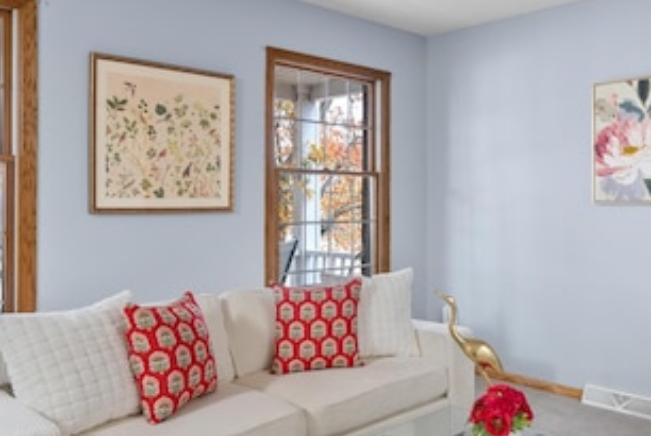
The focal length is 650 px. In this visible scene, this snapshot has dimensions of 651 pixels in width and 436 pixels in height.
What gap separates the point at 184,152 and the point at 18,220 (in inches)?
36.1

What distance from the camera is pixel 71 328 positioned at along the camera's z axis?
2493 mm

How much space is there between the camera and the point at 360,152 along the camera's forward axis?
484 centimetres

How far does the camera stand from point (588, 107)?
13.2 ft

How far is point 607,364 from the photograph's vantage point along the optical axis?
13.0ft

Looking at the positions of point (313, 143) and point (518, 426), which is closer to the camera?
point (518, 426)

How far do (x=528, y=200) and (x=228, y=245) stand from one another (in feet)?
6.63

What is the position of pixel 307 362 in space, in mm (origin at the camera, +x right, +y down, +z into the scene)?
(-75, 676, 3101)

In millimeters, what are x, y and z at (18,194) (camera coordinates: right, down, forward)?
(-1421, -112, 3225)

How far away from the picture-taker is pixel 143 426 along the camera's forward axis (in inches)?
94.4

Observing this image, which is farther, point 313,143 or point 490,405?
point 313,143

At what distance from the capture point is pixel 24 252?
10.6 feet

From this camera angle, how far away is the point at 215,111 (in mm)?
3873

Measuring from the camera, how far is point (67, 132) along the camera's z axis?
337cm

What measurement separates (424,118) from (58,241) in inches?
113

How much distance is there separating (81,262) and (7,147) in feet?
2.11

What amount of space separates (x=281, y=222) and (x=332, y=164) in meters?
0.62

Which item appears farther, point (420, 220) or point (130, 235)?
point (420, 220)

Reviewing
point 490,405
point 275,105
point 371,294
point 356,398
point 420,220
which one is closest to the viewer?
point 490,405

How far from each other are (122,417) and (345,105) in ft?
9.51

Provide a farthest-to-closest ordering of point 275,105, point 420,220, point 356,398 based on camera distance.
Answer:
point 420,220 > point 275,105 > point 356,398

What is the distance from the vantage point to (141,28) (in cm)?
361

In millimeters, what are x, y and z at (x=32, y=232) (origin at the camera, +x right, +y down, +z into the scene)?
(-1369, 68, 3261)
